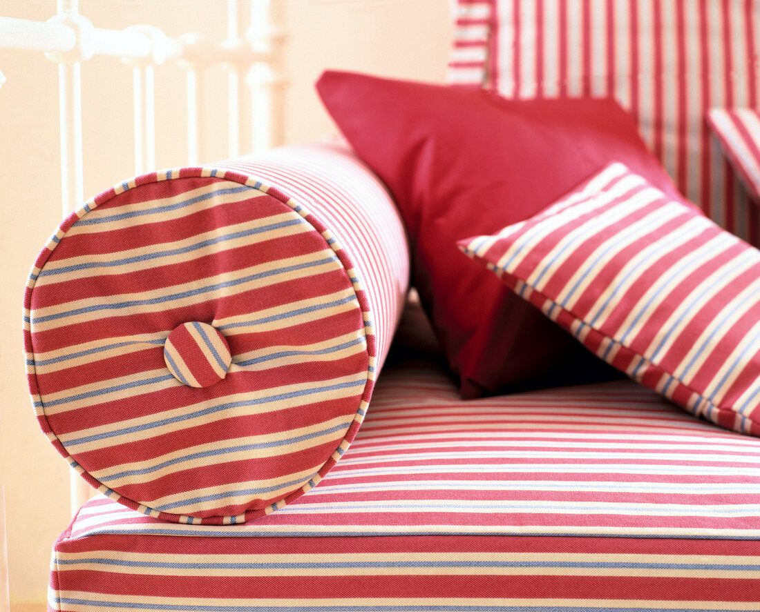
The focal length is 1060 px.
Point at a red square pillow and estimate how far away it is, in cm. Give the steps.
Position in the image: (481, 196)
Edge pixels: (441, 87), (542, 384)
Span in pixels = √((542 - 441)² + (384 - 87)²) = 314 px
True span ≈ 28.5 cm
Depth = focal length · true span / span in pixels = 1060 · 28.5 / 314 = 96.2 cm
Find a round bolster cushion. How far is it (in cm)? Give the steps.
Position in the image: (215, 330)
Edge pixels: (67, 460), (380, 183)
Span in pixels = √((380 - 67)² + (460 - 183)²) = 418 px
True span ≈ 24.2 cm
Depth = focal length · true span / span in pixels = 1060 · 24.2 / 418 = 61.4 cm
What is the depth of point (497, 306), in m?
0.903
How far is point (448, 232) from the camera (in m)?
0.949
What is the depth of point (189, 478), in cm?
62.1
